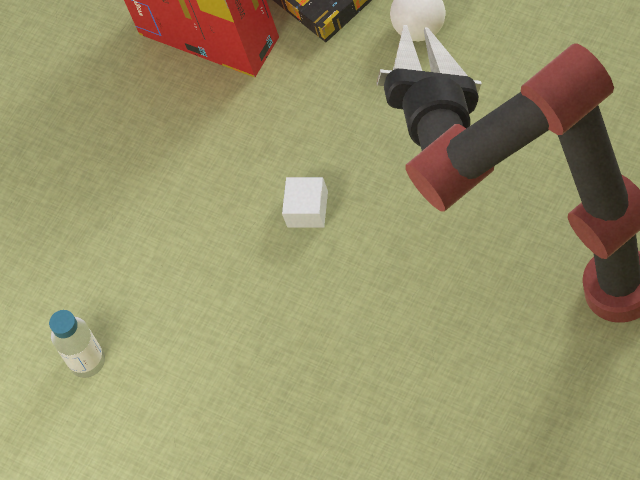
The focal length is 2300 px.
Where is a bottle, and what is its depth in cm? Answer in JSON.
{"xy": [76, 344], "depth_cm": 262.5}
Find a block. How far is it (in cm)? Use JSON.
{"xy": [305, 202], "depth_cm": 270.9}
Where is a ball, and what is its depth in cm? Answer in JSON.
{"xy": [417, 16], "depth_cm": 277.3}
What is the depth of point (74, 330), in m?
2.612
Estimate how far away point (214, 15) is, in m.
2.743
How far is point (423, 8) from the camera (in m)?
2.772
